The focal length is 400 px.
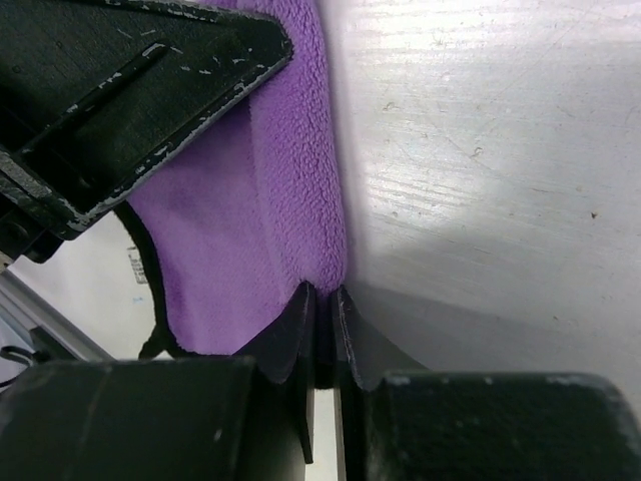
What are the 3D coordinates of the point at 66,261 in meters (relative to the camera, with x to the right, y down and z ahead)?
(-0.228, 0.012, 0.339)

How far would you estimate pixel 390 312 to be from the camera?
14.2 centimetres

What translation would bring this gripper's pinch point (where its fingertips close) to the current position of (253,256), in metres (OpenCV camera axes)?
(-0.029, -0.014, 0.009)

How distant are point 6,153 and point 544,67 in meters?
0.13

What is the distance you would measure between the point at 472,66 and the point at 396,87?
0.073 feet

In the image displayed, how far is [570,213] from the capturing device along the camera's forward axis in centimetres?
9.8

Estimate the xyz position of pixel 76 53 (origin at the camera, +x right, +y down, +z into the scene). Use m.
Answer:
(-0.067, -0.051, 0.103)

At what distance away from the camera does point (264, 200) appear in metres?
0.14

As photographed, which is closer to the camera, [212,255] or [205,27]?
[205,27]

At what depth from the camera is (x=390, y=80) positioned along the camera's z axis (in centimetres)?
11.6

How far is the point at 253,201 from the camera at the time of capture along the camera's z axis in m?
0.15

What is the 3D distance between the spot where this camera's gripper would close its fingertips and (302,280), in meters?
0.01

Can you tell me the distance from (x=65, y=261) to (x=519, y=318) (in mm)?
365

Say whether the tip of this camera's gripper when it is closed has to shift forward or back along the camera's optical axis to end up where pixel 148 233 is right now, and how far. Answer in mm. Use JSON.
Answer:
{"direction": "forward", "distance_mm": 38}

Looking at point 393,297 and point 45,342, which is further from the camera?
point 45,342

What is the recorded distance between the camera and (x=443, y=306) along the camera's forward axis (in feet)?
0.42

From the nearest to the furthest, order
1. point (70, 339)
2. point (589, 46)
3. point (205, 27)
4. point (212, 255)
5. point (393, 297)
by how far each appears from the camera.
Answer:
1. point (589, 46)
2. point (205, 27)
3. point (393, 297)
4. point (212, 255)
5. point (70, 339)

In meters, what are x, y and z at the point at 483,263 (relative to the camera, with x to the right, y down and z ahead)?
(0.046, 0.005, 0.116)

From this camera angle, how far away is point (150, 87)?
0.362ft

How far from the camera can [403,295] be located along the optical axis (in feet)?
0.45

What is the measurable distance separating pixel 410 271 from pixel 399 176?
31 millimetres

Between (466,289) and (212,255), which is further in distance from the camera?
(212,255)

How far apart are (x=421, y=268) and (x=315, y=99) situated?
64 millimetres

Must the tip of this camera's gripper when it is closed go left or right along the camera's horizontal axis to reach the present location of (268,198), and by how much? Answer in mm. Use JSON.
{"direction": "left", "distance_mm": 20}

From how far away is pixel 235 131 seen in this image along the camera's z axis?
145mm

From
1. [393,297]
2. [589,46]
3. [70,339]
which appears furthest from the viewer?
[70,339]
